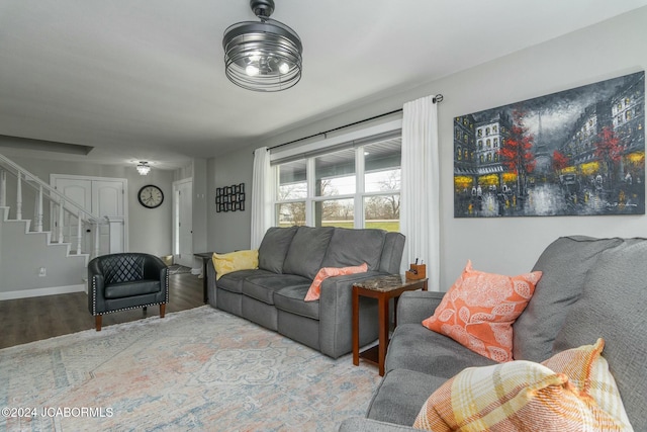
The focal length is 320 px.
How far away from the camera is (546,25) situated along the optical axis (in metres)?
2.15

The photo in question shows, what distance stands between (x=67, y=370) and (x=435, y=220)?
10.1 feet

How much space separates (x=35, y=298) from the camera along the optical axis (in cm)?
455

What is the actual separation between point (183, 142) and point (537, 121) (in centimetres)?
479

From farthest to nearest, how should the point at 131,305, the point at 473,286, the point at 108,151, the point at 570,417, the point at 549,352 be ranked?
the point at 108,151 > the point at 131,305 > the point at 473,286 > the point at 549,352 > the point at 570,417

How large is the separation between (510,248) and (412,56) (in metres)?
1.70

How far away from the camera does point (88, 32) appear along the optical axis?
2.19 metres

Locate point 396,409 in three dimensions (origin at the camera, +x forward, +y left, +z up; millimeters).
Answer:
(1026, -235, -619)

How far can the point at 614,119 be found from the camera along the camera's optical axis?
2.04 meters

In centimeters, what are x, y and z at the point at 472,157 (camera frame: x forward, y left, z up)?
(272, -127, 50)

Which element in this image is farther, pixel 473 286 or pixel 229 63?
pixel 229 63

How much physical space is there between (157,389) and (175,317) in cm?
161

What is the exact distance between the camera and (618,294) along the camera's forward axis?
0.86m

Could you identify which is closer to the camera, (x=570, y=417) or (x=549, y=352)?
(x=570, y=417)

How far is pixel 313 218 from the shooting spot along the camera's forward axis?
14.2 ft

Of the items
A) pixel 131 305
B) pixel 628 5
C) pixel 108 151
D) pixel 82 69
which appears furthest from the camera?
pixel 108 151

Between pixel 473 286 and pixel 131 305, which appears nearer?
pixel 473 286

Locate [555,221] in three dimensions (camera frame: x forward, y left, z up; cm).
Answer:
(230, -166, -4)

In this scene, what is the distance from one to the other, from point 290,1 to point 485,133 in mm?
1801

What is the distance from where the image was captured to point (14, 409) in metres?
1.82

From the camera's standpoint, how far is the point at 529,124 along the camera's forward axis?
2400 millimetres

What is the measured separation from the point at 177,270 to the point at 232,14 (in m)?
5.86

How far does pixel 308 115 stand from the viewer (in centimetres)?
399
